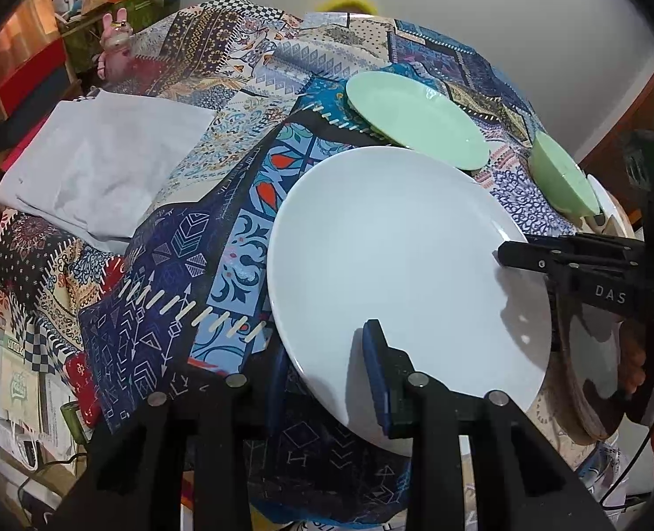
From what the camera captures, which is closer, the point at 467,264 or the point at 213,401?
the point at 213,401

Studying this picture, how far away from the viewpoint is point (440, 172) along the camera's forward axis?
183mm

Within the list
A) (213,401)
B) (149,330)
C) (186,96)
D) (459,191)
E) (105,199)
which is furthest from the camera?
(186,96)

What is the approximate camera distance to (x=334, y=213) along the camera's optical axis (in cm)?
14.9

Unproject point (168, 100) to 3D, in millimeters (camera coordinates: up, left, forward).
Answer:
(275, 266, 331)

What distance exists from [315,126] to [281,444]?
0.763ft

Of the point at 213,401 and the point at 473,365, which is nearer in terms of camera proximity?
the point at 213,401

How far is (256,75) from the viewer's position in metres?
0.349

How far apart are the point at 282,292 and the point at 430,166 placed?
145 millimetres

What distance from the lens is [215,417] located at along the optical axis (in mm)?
60

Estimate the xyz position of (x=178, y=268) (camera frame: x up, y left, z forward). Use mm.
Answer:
(-2, 84, 137)

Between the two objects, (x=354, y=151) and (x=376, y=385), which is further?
(x=354, y=151)

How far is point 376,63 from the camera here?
1.312ft

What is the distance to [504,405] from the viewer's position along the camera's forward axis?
0.060 meters

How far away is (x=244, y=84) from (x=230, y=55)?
0.537 feet

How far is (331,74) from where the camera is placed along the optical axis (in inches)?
15.54

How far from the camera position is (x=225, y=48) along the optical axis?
0.486 m

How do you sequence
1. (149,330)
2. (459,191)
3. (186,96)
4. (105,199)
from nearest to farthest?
(149,330) → (459,191) → (105,199) → (186,96)

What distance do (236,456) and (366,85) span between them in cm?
34.5

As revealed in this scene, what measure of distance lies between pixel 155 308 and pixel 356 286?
0.111m

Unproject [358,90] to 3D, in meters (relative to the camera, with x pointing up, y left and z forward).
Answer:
(0.196, -0.036, 0.256)

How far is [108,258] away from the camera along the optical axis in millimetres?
238

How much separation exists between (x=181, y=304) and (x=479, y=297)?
18.2cm
